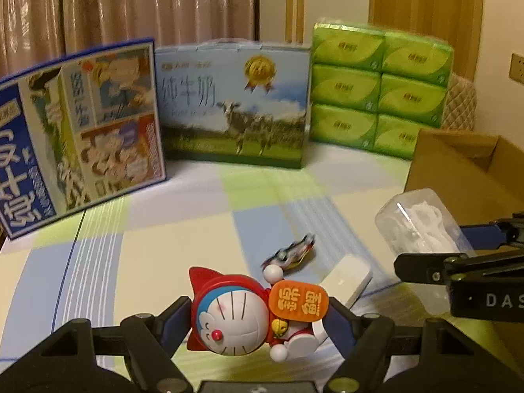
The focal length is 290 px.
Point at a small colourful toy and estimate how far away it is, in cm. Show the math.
Pixel: (238, 315)
Opposite edges: (191, 311), (324, 314)
Span in pixels = √((324 − 191)² + (314 − 311)²) = 133 px
Physical span ≈ 6.4 cm
Depth = focal length × physical span / span in pixels = 290 × 6.4 / 133 = 14.0 cm
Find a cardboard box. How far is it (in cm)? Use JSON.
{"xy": [483, 177], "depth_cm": 23.2}
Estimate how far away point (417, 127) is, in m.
0.475
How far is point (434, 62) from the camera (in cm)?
38.7
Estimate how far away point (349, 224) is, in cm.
37.2
